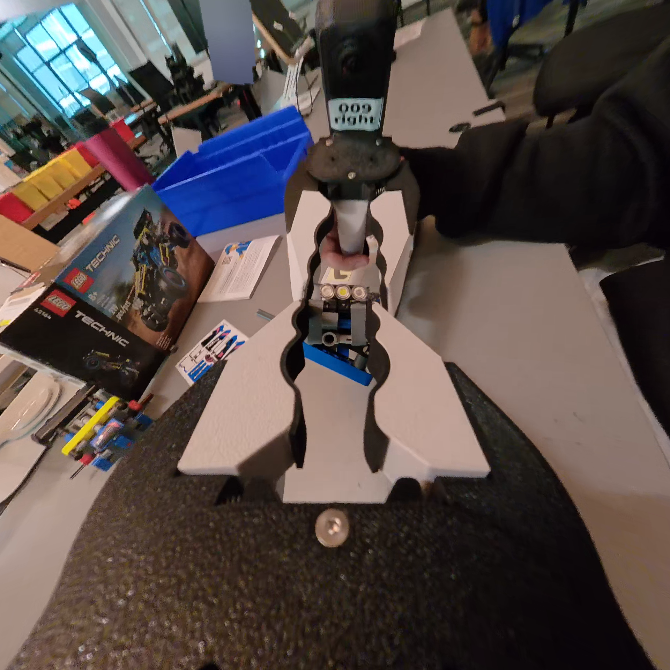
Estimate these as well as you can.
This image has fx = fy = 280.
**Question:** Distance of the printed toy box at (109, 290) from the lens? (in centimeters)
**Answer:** 31.7

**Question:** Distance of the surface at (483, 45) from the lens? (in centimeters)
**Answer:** 239.5

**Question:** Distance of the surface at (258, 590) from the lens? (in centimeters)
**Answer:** 4.3

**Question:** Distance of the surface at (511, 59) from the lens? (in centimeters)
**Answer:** 234.7

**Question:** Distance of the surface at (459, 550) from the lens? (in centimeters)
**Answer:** 4.7

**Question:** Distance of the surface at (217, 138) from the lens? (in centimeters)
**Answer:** 61.1

